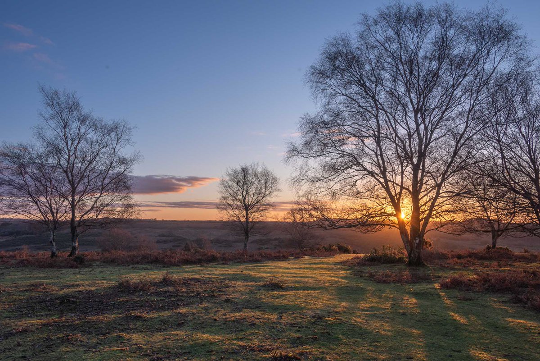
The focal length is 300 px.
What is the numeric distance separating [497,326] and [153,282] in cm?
1033

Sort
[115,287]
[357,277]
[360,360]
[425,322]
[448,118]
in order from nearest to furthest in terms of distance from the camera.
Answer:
[360,360] → [425,322] → [115,287] → [357,277] → [448,118]

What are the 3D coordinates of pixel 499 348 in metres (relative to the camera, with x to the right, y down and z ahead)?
(3.98, 2.90, 5.21)

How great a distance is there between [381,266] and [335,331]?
12.2 meters

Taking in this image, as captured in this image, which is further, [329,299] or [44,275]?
[44,275]

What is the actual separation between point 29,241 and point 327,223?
198ft

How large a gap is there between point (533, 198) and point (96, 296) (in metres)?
16.3

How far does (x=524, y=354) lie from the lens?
194 inches

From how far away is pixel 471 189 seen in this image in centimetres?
1330

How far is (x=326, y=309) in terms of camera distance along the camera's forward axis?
7.66m

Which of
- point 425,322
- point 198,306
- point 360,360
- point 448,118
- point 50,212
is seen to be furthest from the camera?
point 50,212

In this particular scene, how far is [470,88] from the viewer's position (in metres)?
15.1

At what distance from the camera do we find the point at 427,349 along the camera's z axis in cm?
520

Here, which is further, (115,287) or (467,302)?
(115,287)

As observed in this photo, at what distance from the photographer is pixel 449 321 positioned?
6.63 metres

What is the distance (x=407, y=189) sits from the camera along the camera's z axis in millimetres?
15258

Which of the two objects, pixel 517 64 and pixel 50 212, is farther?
pixel 50 212

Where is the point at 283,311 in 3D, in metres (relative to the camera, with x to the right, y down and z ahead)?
(0.33, 3.27, 7.53)

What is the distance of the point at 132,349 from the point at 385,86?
16.1 metres

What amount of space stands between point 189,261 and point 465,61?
19719 millimetres

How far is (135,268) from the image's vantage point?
1683cm

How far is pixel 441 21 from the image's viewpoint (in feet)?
49.9

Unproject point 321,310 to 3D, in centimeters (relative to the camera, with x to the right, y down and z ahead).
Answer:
(131, 327, 761)
